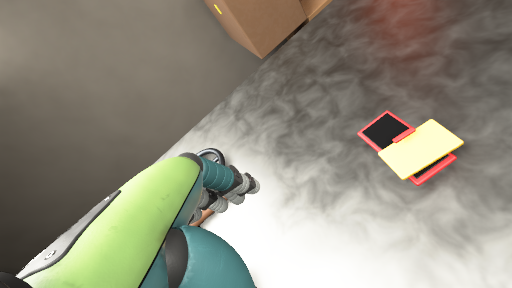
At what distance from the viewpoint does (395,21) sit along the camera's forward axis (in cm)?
62.0

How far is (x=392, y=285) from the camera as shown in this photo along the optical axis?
1.172 feet

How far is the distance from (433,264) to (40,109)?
178.1cm

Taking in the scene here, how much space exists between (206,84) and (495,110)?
1522 millimetres

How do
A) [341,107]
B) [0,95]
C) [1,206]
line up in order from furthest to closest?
[1,206] → [0,95] → [341,107]

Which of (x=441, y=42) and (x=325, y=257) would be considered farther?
(x=441, y=42)

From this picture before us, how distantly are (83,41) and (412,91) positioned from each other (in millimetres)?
1488

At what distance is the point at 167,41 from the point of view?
4.822ft

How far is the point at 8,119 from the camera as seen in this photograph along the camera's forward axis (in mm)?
1354

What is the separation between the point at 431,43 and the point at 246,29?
81.3 cm

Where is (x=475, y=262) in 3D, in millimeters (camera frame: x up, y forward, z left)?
(-150, 326, -277)

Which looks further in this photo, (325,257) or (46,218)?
(46,218)

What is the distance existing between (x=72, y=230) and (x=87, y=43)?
1568mm

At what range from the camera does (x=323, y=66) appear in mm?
672

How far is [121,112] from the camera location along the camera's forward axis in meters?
1.578

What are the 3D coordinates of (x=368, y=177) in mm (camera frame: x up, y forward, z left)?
(-59, 455, -198)

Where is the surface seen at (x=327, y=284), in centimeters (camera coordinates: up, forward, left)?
(-21.8, 40.0, -11.1)

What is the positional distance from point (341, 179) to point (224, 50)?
1379 mm

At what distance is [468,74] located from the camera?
1.502 ft

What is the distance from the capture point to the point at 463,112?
42.8cm

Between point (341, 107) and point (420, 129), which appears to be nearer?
point (420, 129)

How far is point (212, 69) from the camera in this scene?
1671 millimetres

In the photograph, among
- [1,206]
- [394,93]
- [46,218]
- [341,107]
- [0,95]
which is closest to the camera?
[394,93]
